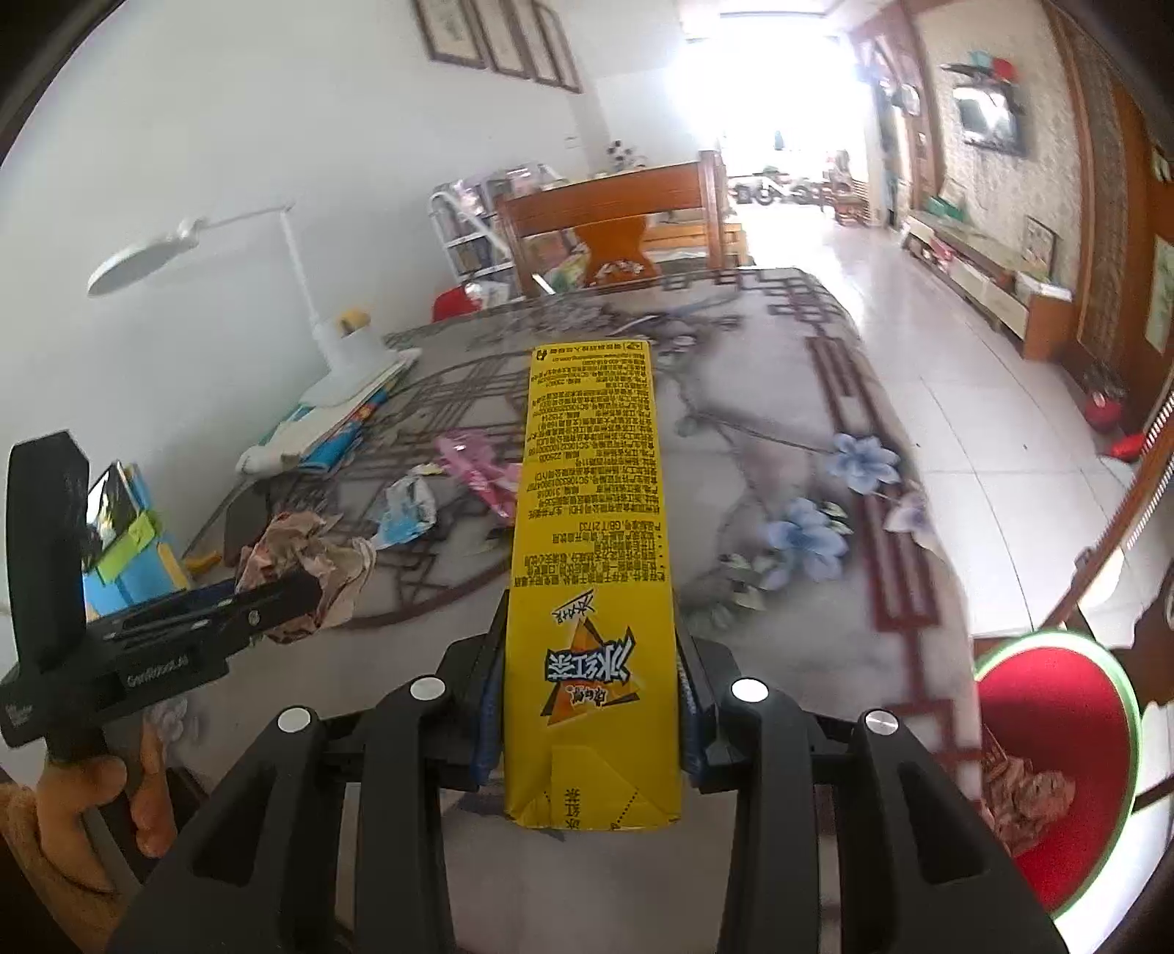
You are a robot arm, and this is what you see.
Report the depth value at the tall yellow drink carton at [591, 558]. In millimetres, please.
100 mm.
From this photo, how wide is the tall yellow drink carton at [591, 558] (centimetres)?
3.6 cm.
